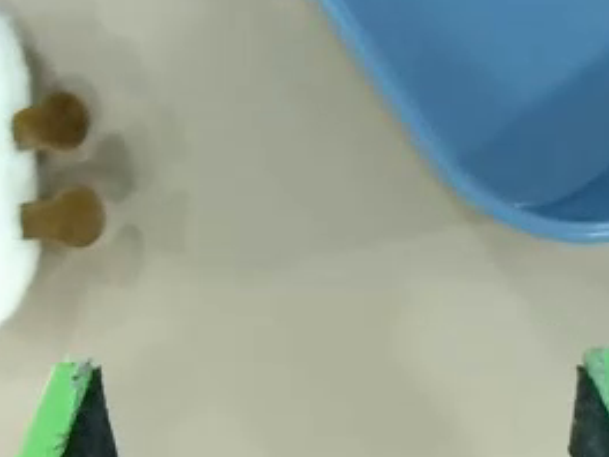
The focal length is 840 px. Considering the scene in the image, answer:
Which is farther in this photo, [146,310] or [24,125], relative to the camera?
[146,310]

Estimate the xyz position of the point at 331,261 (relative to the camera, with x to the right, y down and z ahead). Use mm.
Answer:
(8, 10, 256)

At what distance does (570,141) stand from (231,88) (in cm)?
10.7

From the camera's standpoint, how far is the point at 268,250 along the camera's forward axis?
0.848 ft

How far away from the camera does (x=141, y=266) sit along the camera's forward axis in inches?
10.37

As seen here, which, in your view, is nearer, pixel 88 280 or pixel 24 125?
pixel 24 125

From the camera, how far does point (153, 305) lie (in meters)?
0.26

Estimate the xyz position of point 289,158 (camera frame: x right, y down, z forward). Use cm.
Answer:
(-0.5, -2.2, 25.8)

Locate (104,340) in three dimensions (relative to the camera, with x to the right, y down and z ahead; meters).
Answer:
(-0.064, 0.037, 0.265)

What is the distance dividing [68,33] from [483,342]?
0.17 meters

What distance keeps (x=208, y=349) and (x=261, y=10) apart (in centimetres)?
10.9

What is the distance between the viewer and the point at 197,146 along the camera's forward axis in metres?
0.26

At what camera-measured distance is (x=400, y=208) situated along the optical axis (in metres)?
0.25

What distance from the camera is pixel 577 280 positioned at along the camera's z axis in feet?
0.81

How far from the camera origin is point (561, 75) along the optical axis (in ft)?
0.81

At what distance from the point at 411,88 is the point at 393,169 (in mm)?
25

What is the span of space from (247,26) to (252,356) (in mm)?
104

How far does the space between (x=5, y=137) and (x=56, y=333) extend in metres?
0.07

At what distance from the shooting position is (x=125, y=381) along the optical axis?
26.4 centimetres

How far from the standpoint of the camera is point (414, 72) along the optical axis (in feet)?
0.83
